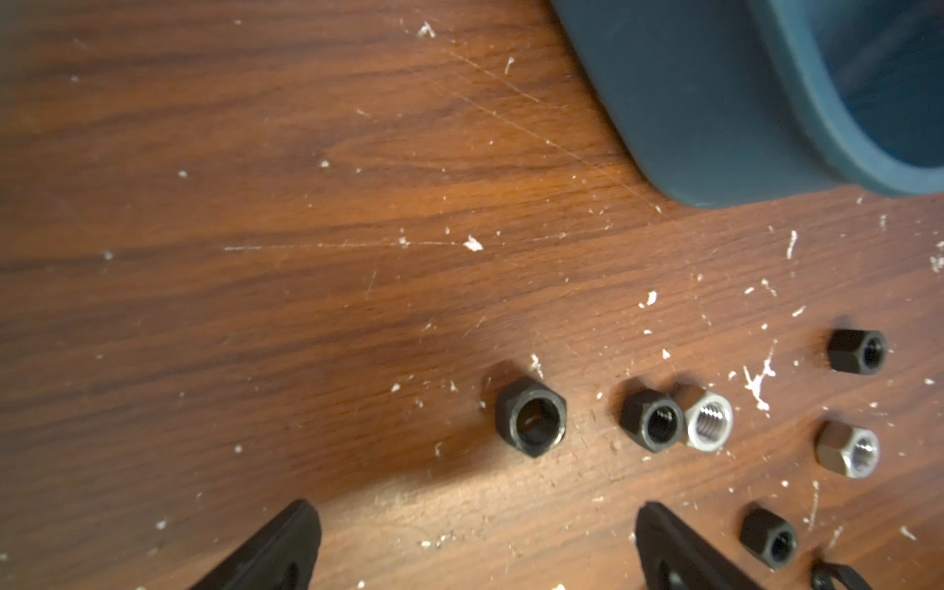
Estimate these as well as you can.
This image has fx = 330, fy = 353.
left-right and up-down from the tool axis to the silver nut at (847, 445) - 7.3 inches right; 1.4 inches down
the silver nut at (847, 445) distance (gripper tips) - 7.8 inches
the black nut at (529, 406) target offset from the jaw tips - 0.8 inches right; 0.2 inches up; 1.4 inches forward
